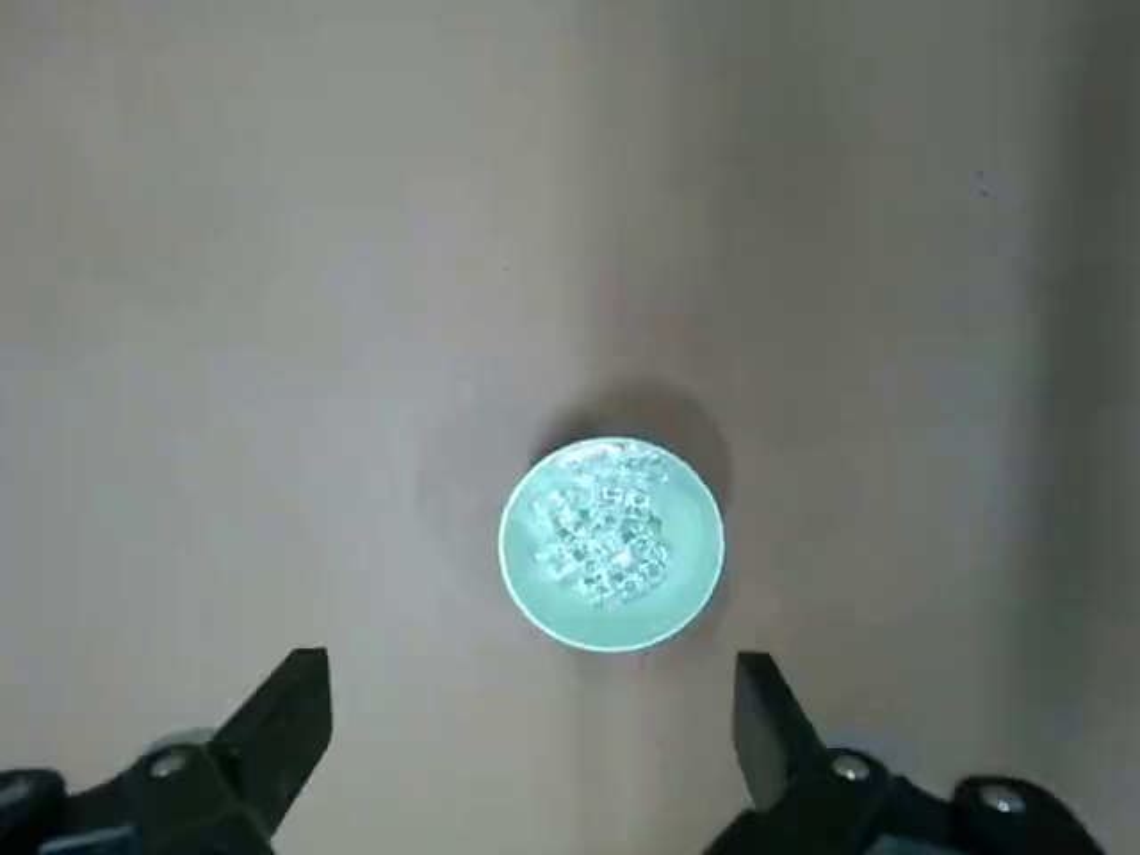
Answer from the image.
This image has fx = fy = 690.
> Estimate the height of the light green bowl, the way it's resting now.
3.9 centimetres.
